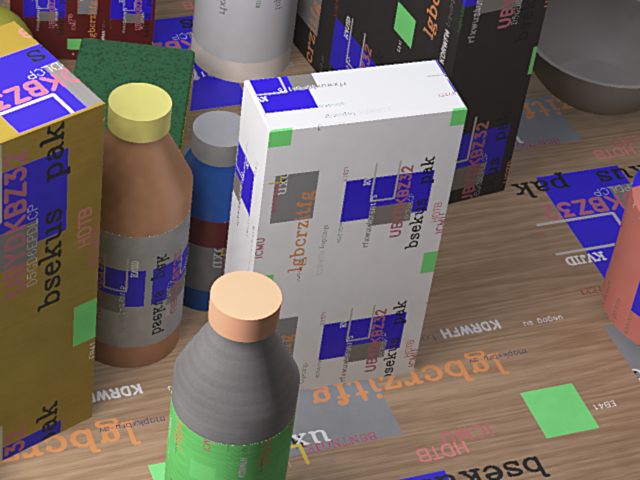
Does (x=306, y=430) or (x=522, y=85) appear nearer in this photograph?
(x=306, y=430)

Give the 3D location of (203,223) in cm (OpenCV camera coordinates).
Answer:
(-6.0, -0.9, 93.8)

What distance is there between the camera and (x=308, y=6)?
1141 mm

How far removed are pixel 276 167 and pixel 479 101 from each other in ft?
0.736

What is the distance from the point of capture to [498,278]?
3.362ft

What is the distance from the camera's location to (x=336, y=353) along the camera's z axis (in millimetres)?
931

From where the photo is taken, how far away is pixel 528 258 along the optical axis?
104.1cm

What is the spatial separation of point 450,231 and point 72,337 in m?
0.275

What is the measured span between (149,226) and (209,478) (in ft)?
0.461

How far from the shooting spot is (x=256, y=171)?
84.4 centimetres

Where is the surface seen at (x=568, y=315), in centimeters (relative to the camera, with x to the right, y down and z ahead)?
(13.8, 4.2, 100.8)

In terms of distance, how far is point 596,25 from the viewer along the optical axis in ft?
3.912

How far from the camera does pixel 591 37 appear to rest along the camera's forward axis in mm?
1193

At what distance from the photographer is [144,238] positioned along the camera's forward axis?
88.2 centimetres

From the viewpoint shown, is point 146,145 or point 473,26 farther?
point 473,26

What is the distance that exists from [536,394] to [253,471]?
217 millimetres

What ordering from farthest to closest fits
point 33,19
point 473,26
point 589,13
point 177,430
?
1. point 589,13
2. point 33,19
3. point 473,26
4. point 177,430

